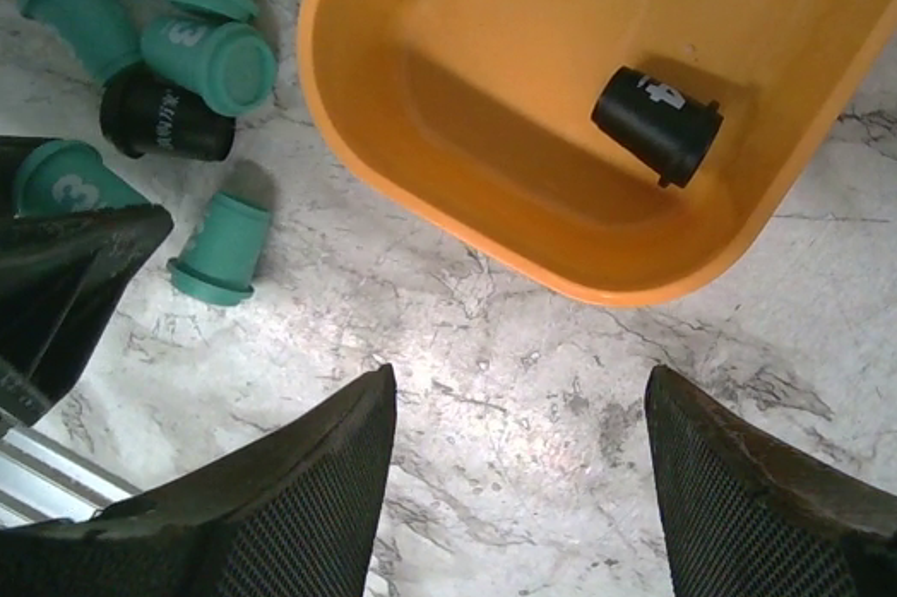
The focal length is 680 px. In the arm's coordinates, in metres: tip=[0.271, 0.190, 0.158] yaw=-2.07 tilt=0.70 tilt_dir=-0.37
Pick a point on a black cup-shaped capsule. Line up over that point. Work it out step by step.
Black cup-shaped capsule: pixel (654, 120)
Where the gripper would land: (556, 288)
Gap right in the picture ≈ 0.038 m
Gap up in the picture ≈ 0.068 m
Picture right, in the arm's axes = (cos(yaw), sin(yaw)) = (cos(-2.07), sin(-2.07)) = (-0.479, -0.878)
Picture up, in the arm's axes = (-sin(yaw), cos(yaw)) = (0.878, -0.479)
Move = gap right × picture right + gap up × picture up = 0.038 × (-0.479, -0.878) + 0.068 × (0.878, -0.479) = (0.042, -0.066) m
Goal = tip + move = (0.271, 0.190) + (0.042, -0.066) = (0.313, 0.124) m
Length of the move = √(0.042² + (-0.066)²) = 0.078 m
Already lined up (within 0.02 m)? 0.078 ≥ 0.02, so no
